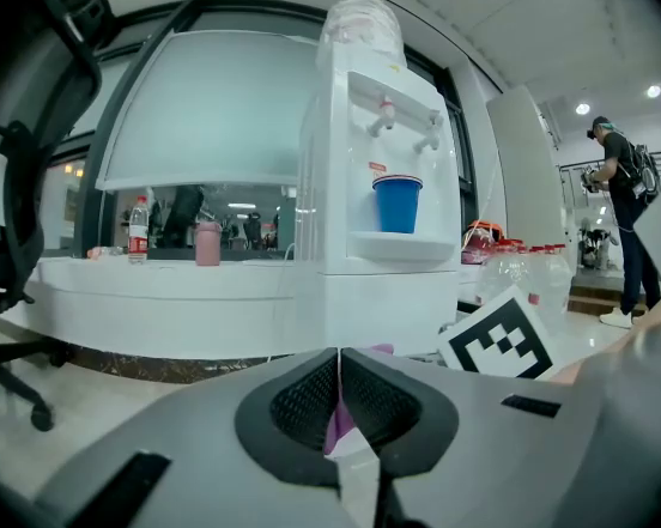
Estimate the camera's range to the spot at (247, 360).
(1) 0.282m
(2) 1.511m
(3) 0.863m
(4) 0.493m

(4)

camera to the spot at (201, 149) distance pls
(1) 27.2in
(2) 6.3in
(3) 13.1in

(1)

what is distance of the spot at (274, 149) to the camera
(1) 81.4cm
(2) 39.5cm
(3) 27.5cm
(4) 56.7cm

(1)

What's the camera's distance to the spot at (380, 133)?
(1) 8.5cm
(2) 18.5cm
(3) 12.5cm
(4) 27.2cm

(4)

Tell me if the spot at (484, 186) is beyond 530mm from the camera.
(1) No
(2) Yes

(2)

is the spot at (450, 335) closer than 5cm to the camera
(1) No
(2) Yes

(1)

